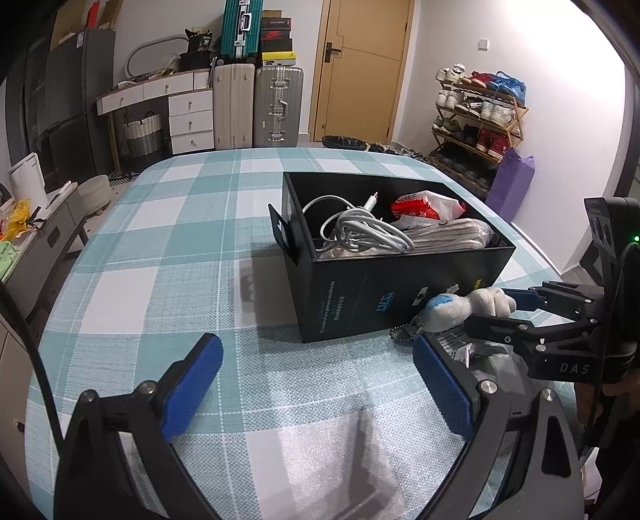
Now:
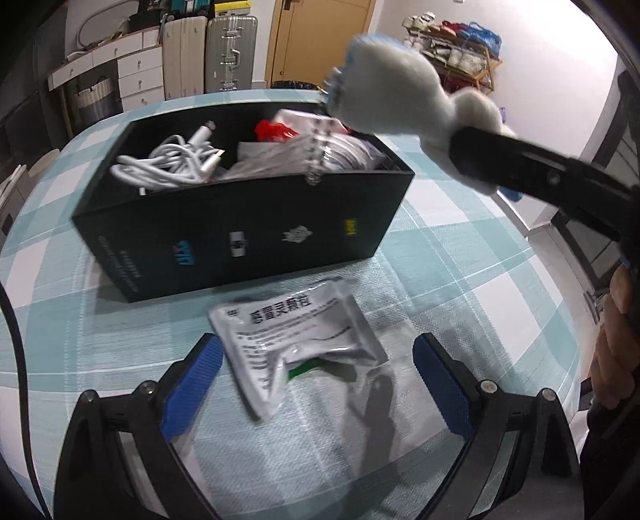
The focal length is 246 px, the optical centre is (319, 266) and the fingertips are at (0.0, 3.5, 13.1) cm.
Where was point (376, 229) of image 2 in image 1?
[488, 284]
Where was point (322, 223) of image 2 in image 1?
[466, 282]
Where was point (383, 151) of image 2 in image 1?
[490, 229]
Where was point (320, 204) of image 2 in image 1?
[471, 269]
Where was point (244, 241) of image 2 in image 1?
[424, 294]
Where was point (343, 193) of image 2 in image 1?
[483, 262]
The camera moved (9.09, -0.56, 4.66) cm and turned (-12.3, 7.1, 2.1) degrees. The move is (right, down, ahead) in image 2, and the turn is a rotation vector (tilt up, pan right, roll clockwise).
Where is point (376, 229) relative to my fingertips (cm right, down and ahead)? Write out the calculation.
In image 1: (488, 284)
Lens distortion: too large to triangulate
Depth by eye ~ 15.3 cm
Right of the camera = (x - centre x) * depth / focal length = (376 - 319) * 15.3 / 246 = 3.5 cm
Down from the camera = (y - centre y) * depth / focal length = (229 - 266) * 15.3 / 246 = -2.3 cm
Offset = (right, down, depth) - fingertips = (3.5, -2.3, 15.3) - (0.0, 3.5, 13.1) = (3.5, -5.8, 2.2) cm
Between the fingers? no
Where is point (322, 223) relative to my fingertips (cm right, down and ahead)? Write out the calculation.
In image 1: (466, 282)
Lens distortion: too large to triangulate
Depth by eye ~ 13.1 cm
Right of the camera = (x - centre x) * depth / focal length = (322 - 319) * 13.1 / 246 = 0.2 cm
Down from the camera = (y - centre y) * depth / focal length = (223 - 266) * 13.1 / 246 = -2.3 cm
Offset = (right, down, depth) - fingertips = (0.2, -2.3, 13.1) - (0.0, 3.5, 13.1) = (0.2, -5.8, 0.0) cm
Between the fingers? no
